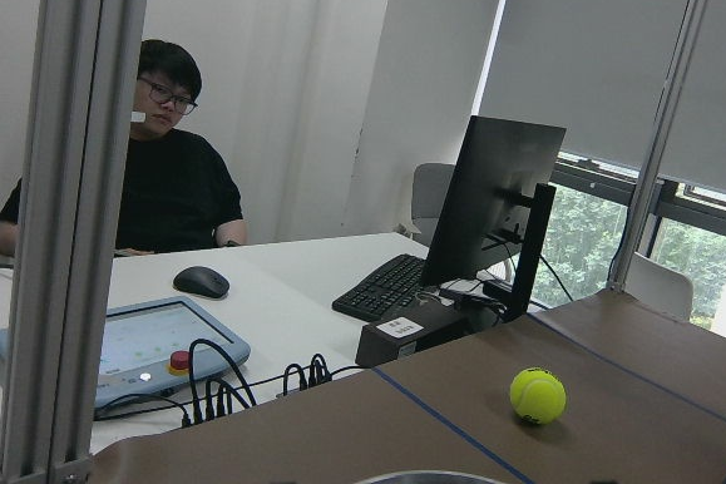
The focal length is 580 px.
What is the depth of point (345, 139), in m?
2.37
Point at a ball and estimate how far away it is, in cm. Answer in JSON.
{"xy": [536, 389], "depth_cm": 71.9}
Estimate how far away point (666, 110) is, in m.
1.27
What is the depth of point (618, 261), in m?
1.34
